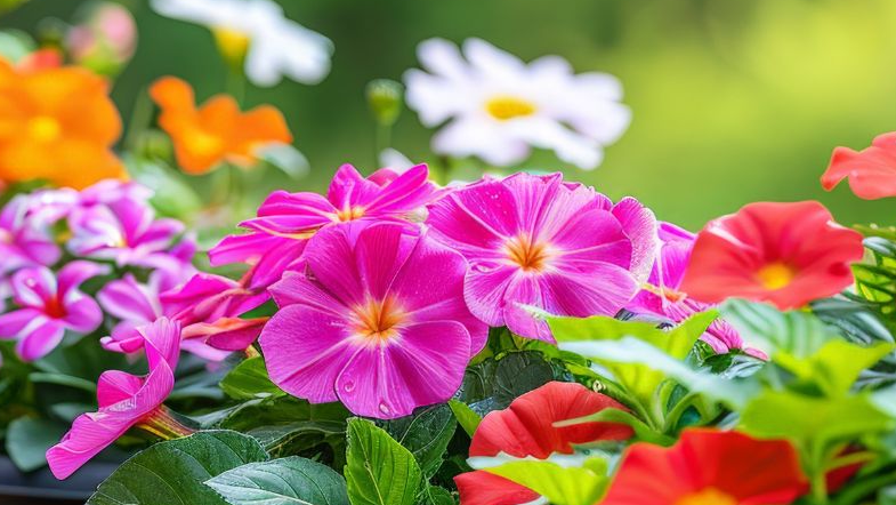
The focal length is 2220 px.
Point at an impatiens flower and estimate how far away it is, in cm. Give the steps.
Pixel: (546, 248)
Edge pixels: (433, 234), (652, 262)
Size in the image = √((652 − 433)² + (262 − 234)²) = 221 px
Real size ≈ 6.6 cm
Distance from the camera = focal length × real size ÷ size in the image = 2220 × 6.6 ÷ 221 = 66.3 cm
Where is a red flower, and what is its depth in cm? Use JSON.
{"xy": [697, 485], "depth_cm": 53.5}
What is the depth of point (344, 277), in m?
0.661
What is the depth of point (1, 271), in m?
0.885
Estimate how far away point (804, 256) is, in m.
0.599
